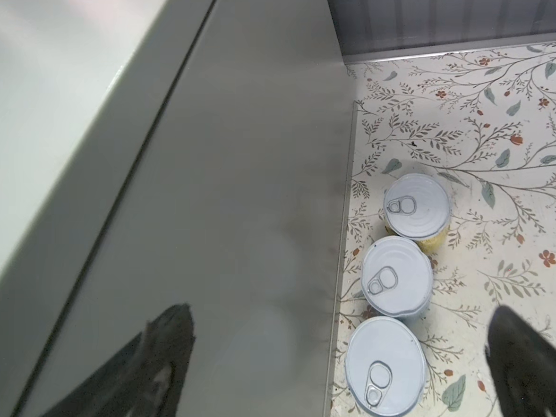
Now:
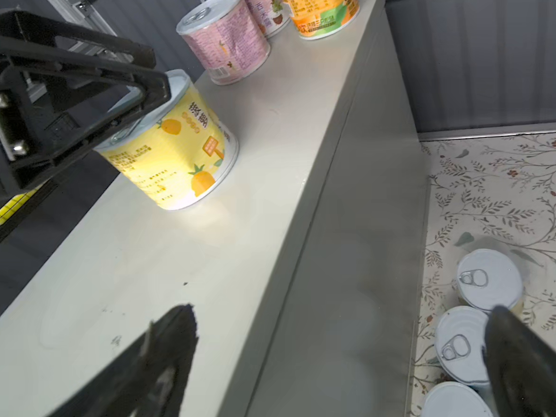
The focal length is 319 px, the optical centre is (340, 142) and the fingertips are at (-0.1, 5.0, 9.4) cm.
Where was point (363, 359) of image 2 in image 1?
[284, 305]
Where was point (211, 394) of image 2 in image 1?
out of view
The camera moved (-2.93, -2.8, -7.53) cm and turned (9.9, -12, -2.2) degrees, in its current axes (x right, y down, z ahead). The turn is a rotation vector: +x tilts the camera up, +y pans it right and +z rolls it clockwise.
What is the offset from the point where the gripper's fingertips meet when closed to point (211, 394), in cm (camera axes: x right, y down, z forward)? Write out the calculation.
Same point in image 1: out of view, so can't triangulate
Depth by eye ≈ 13.5 cm
Right of the camera ≈ -5.4 cm
Down from the camera ≈ 10.0 cm
From the fingertips = (right, down, depth) − fingertips = (-5.4, 10.0, 13.5) − (-0.1, 5.0, 9.4) = (-5.3, 5.0, 4.1) cm
Between the fingers? no
